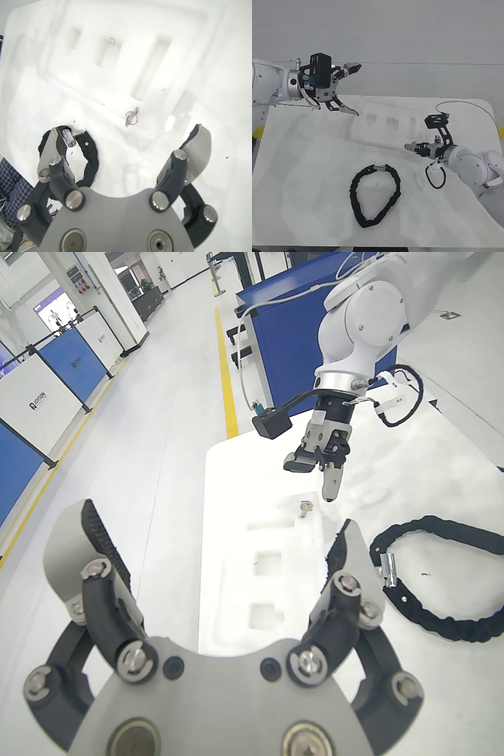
farther from viewpoint point x=453, y=685 vs the blue cabinet at x=275, y=314: the blue cabinet at x=275, y=314
distance camera to the key at x=305, y=507: 0.504 m
depth reading for point x=330, y=531: 0.460 m
point x=400, y=301 or point x=429, y=363 in front: point x=400, y=301
